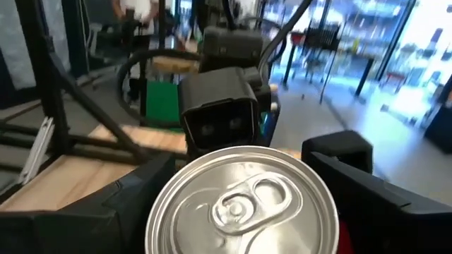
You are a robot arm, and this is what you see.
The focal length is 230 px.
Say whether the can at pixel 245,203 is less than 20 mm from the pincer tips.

No

